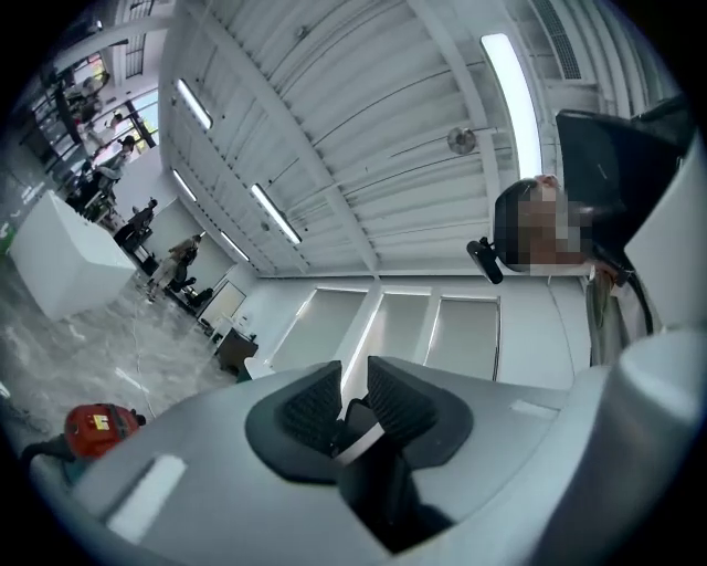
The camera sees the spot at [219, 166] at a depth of 8.3 feet.
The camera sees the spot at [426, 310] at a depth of 6.9 feet.
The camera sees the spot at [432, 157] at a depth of 4.3 feet.
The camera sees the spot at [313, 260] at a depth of 12.6 feet.
